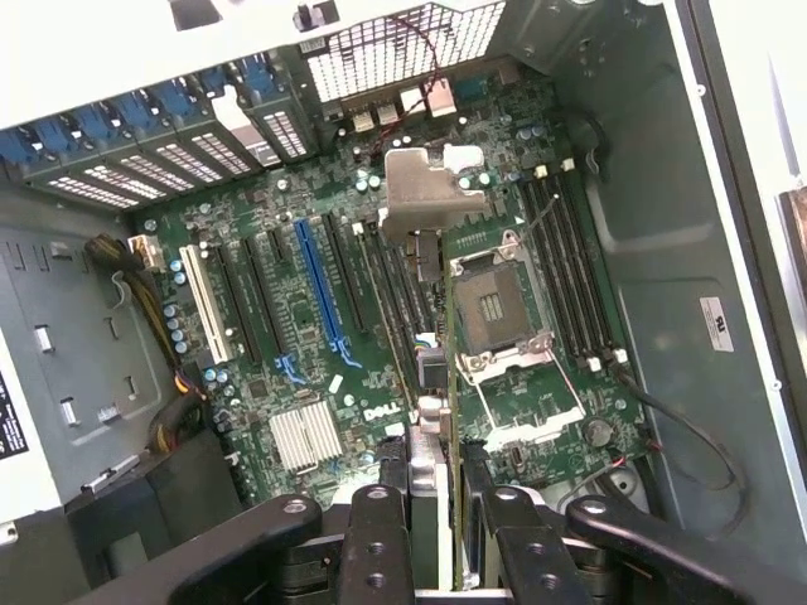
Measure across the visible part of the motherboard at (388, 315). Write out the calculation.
Real size ≈ 30.5 cm
Edge pixels: (200, 372), (599, 252)
Size in the image = sqrt((599 - 200)^2 + (372 - 252)^2) = 417 px
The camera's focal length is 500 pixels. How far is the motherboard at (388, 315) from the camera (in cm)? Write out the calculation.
Depth = focal length * real size / size in the image = 500 * 30.5 / 417 = 36.6 cm
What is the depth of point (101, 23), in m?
0.367
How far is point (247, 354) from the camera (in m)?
0.356
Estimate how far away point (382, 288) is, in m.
0.360
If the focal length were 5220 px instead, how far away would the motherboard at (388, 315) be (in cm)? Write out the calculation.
Depth = focal length * real size / size in the image = 5220 * 30.5 / 417 = 381.8 cm
